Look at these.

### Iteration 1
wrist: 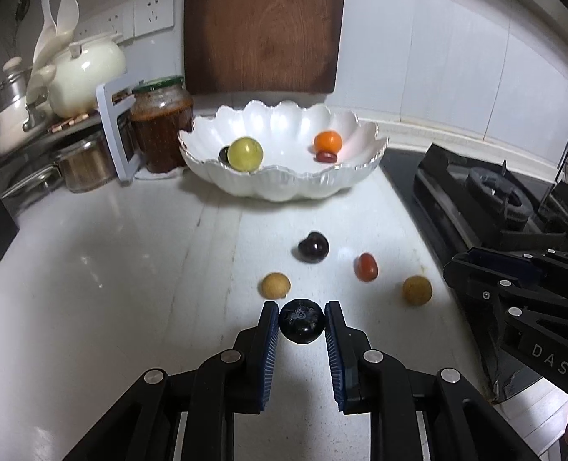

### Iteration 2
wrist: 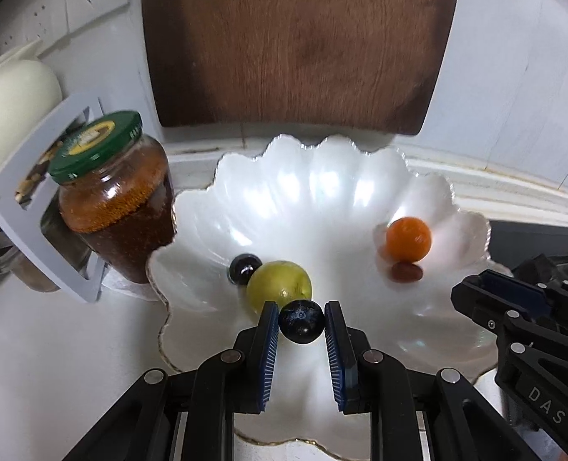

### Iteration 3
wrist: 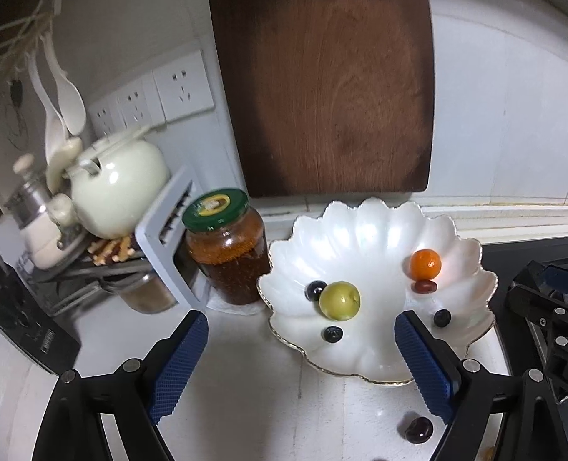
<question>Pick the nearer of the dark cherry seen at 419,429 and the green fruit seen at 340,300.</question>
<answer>The dark cherry</answer>
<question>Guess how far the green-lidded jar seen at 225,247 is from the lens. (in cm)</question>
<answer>28.4 cm</answer>
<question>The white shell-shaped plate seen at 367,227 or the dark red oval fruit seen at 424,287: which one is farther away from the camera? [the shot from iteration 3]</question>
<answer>The white shell-shaped plate</answer>
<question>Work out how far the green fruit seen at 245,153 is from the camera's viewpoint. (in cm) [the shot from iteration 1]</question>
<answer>32.1 cm</answer>
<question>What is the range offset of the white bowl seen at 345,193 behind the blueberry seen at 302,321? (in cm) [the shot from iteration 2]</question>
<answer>16.1 cm</answer>
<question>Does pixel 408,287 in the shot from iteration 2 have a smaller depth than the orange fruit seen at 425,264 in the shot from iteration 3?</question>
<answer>Yes</answer>
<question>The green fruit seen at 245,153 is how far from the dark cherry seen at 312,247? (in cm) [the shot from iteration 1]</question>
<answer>16.8 cm</answer>
